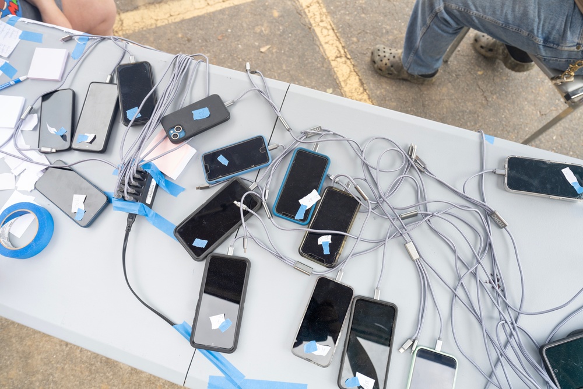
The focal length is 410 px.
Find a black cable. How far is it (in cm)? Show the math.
Pixel: (127, 281)
Edge pixels: (128, 214), (171, 325)
Span in pixels = √((171 - 128)² + (325 - 214)²) = 119 px
True span ≈ 21.7 cm
Depth = focal length · true span / span in pixels = 410 · 21.7 / 119 = 74.8 cm
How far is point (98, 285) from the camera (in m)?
0.73
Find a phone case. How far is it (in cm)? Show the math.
Pixel: (240, 307)
Edge pixels: (211, 350), (233, 255)
Span in pixels = √((233 - 211)² + (350 - 255)²) = 98 px
True span ≈ 16.5 cm
Depth = focal length · true span / span in pixels = 410 · 16.5 / 98 = 69.0 cm
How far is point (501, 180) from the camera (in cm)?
74.2
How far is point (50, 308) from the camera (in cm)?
72.9
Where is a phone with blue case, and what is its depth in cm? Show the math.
Pixel: (301, 185)
Edge pixels: (287, 219), (314, 151)
Span in pixels = √((314 - 287)² + (219 - 151)²) = 73 px
True span ≈ 13.3 cm
Depth = focal length · true span / span in pixels = 410 · 13.3 / 73 = 74.7 cm
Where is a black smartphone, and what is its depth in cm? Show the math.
Pixel: (220, 304)
Edge pixels: (211, 349), (229, 256)
Span in pixels = √((229 - 211)² + (349 - 256)²) = 95 px
True span ≈ 16.5 cm
Depth = focal length · true span / span in pixels = 410 · 16.5 / 95 = 71.2 cm
